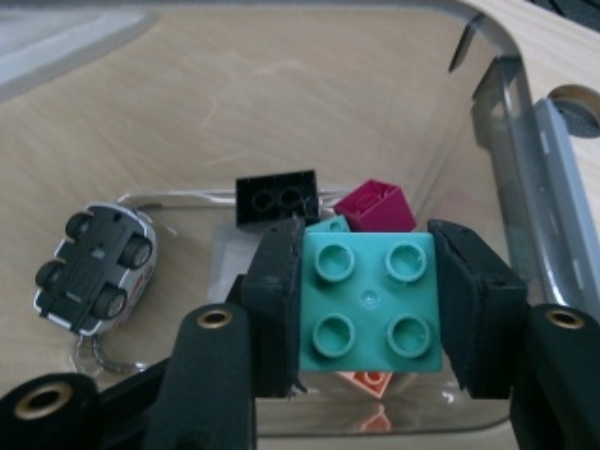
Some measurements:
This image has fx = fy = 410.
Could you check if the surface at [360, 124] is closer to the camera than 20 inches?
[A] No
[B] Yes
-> [B]
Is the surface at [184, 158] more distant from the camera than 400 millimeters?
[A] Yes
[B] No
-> [B]
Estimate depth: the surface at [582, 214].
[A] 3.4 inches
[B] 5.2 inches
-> [B]
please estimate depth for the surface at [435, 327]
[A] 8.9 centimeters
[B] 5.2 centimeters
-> [A]
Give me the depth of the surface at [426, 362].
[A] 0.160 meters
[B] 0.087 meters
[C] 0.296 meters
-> [B]
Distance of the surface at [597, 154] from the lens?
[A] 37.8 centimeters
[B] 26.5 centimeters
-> [B]
